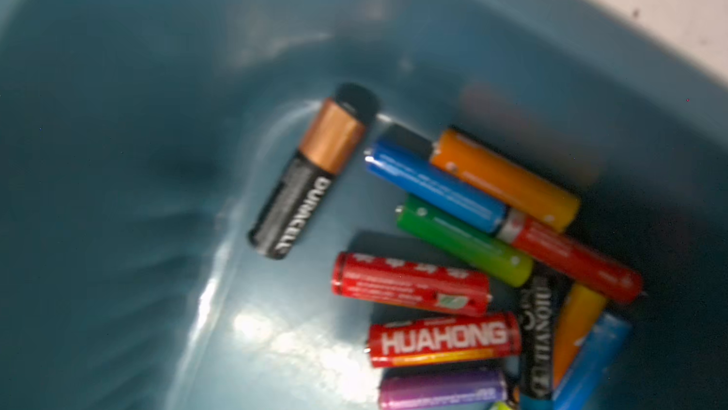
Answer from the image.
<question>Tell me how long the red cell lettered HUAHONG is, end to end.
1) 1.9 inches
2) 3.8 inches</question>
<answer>1)</answer>
